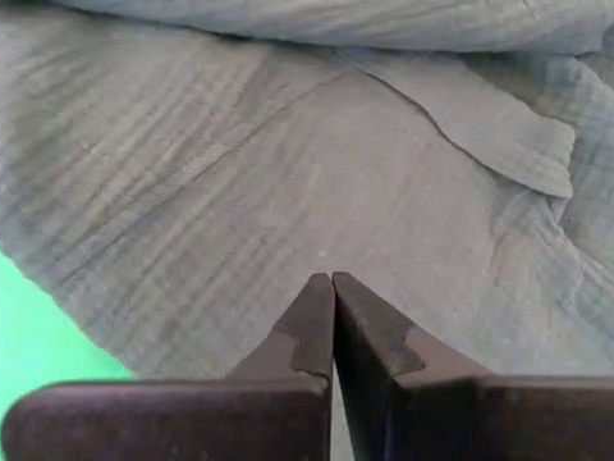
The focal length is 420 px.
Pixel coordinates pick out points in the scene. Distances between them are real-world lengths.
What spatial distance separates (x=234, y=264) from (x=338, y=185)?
0.180ft

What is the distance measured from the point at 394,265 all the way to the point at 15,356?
0.156 meters

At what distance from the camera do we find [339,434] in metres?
0.161

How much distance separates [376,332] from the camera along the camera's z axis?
0.074 meters

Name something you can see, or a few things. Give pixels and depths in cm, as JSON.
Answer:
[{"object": "olive garment", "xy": [301, 154], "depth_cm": 17.5}]

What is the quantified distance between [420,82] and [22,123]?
160 millimetres

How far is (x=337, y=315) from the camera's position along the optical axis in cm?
8.8

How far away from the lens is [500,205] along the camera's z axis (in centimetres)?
19.1

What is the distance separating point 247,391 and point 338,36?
0.172m

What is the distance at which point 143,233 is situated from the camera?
0.145m

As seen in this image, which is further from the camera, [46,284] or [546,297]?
[546,297]

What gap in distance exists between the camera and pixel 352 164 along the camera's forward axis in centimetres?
17.9

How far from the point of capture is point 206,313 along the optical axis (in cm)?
15.1

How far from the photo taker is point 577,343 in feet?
0.625

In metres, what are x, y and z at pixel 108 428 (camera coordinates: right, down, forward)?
(-0.017, 0.017, 0.035)

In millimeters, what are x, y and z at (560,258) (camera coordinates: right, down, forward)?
(114, 12, 192)

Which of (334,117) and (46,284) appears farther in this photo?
(334,117)
